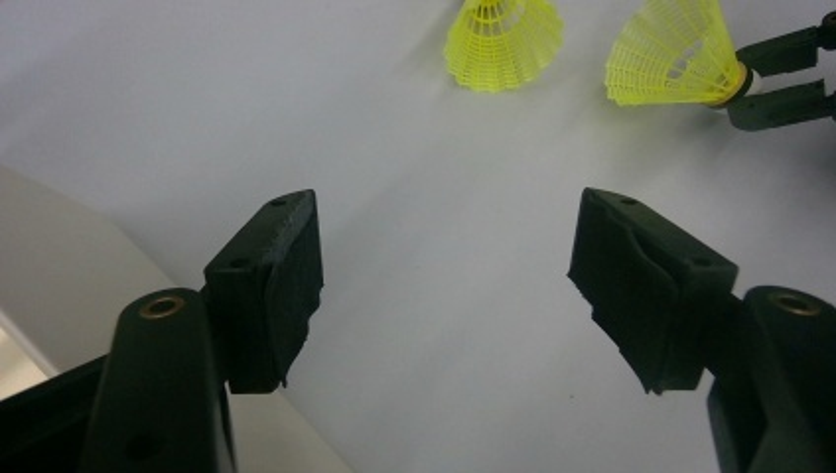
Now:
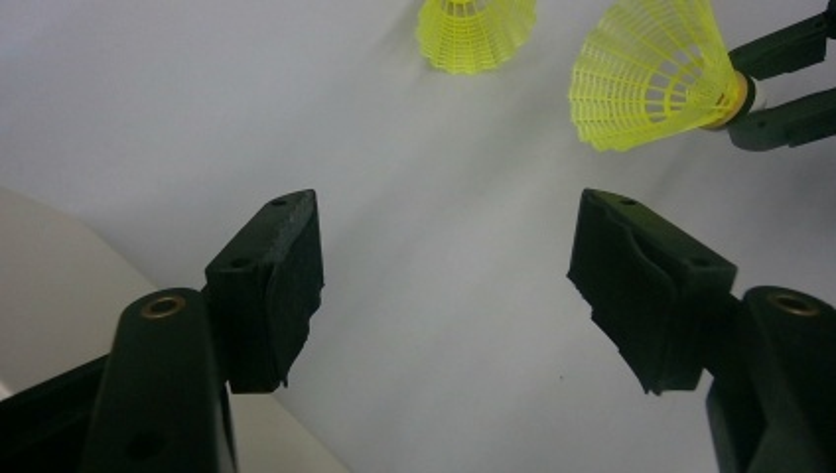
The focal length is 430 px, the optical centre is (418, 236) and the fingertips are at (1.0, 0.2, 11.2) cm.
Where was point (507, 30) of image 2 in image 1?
[532, 51]
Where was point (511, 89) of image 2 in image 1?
[532, 107]
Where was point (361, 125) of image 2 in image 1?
[381, 135]
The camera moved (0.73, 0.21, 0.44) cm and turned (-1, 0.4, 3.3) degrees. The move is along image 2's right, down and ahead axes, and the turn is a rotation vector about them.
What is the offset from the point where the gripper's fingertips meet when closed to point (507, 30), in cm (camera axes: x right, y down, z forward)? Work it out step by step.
Same point in image 1: (532, 51)
Lens distortion: small, but the shift is too small to rely on once the turn is undone
Estimated depth ~ 25.0 cm
Right of the camera = (x - centre x) * depth / focal length = (507 - 418) * 25.0 / 430 = 5.2 cm
Down from the camera = (y - centre y) * depth / focal length = (30 - 236) * 25.0 / 430 = -12.0 cm
Offset = (right, down, depth) - fingertips = (5.2, -12.0, 25.0) - (1.0, 0.2, 11.2) = (4.2, -12.2, 13.8) cm
If I closed now, would that point be between the fingertips? no
